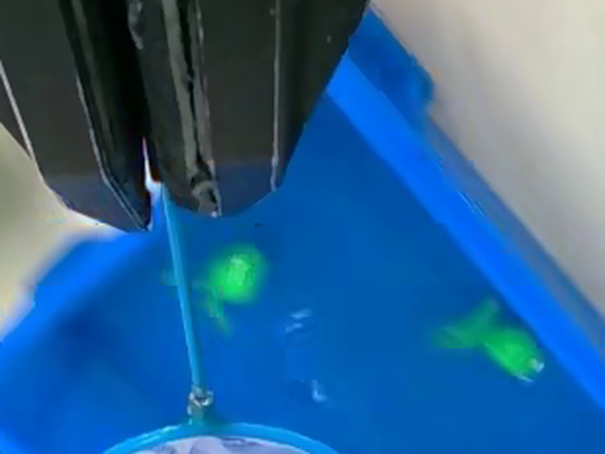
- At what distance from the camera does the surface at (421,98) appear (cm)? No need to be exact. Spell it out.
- Twenty-seven centimetres.
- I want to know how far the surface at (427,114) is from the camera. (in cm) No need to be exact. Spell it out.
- Twenty-eight centimetres.
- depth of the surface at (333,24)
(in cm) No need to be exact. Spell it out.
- Six centimetres.
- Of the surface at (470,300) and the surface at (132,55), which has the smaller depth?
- The surface at (132,55).
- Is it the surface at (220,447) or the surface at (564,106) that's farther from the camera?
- The surface at (564,106).
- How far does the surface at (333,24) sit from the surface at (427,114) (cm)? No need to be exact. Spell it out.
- Twenty-two centimetres.
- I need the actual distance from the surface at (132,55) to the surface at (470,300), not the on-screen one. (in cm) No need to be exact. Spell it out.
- Twenty-four centimetres.
